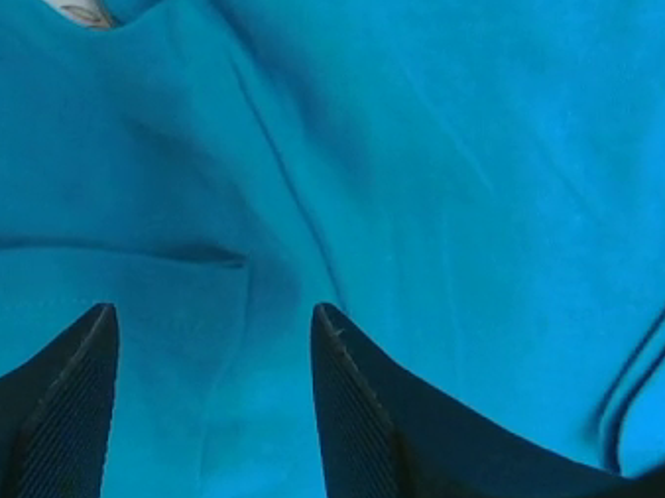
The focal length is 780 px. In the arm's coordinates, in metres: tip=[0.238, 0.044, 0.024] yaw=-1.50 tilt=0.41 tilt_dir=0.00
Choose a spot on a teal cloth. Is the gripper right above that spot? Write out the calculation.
Teal cloth: pixel (469, 65)
Spot straight below the gripper: (211, 286)
Offset right in the image ≈ 0.046 m
Offset up in the image ≈ 0.047 m
Image right, in the arm's axes = (cos(yaw), sin(yaw)) = (cos(-1.50), sin(-1.50)) = (0.071, -0.997)
Image up, in the arm's axes = (-sin(yaw), cos(yaw)) = (0.997, 0.071)
Move = offset right × image right + offset up × image up = 0.046 × (0.071, -0.997) + 0.047 × (0.997, 0.071) = (0.050, -0.043) m
Target = tip + move = (0.238, 0.044) + (0.050, -0.043) = (0.288, 0.001) m
Length of the move = √(0.050² + (-0.043)²) = 0.066 m
Lined up (within 0.02 m)? 0.066 ≥ 0.02, so no
